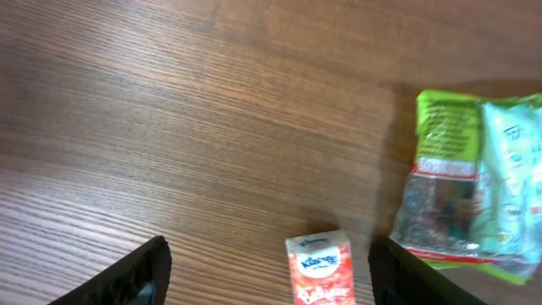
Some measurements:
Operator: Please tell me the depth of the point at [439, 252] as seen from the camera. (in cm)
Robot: 23.4 cm
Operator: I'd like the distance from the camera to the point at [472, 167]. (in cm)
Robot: 21.8 cm
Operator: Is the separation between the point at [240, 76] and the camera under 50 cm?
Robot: yes
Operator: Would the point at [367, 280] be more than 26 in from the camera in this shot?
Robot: no
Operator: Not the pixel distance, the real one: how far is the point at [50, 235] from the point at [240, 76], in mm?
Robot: 227 mm
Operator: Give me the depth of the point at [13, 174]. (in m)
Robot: 0.239 m
